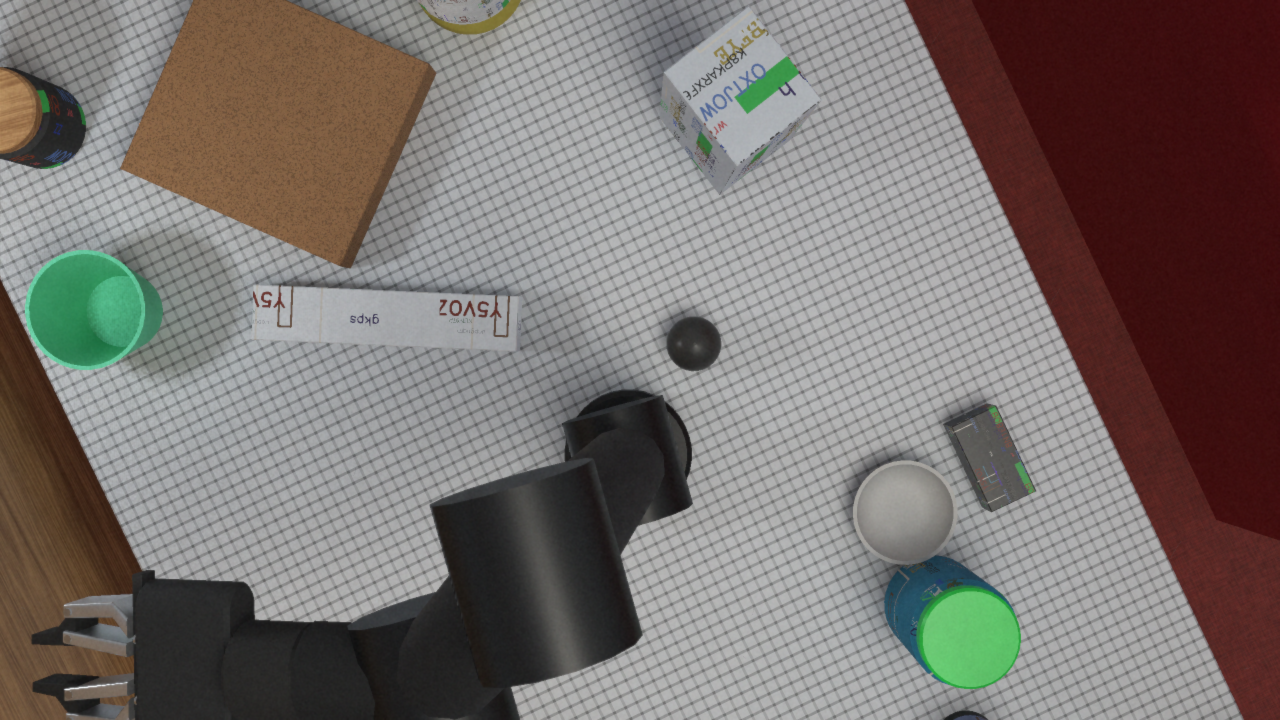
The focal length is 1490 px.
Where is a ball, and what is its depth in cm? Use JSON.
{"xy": [693, 343], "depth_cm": 113.1}
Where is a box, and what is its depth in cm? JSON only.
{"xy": [386, 318], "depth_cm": 113.9}
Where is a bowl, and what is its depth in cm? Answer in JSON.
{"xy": [905, 512], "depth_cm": 117.3}
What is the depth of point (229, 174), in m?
1.129
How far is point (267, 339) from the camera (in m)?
1.140
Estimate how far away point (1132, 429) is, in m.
1.860
